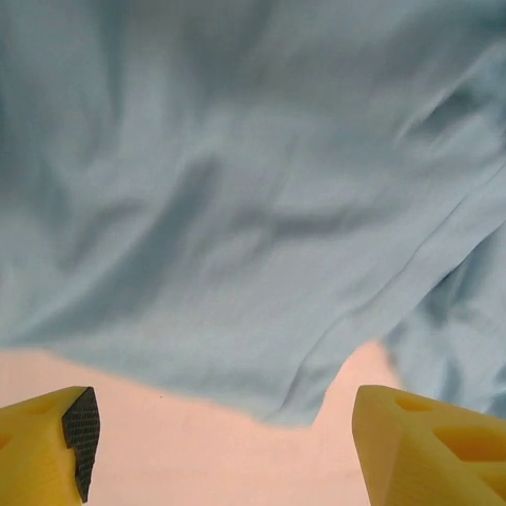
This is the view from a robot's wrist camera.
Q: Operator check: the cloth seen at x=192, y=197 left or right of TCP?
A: left
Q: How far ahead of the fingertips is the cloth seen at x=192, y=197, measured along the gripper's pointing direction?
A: approximately 87 millimeters
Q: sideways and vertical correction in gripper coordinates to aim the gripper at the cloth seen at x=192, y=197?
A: left by 12 millimeters / up by 21 millimeters
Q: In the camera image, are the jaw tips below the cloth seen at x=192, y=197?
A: yes
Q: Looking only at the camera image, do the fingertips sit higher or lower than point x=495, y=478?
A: higher
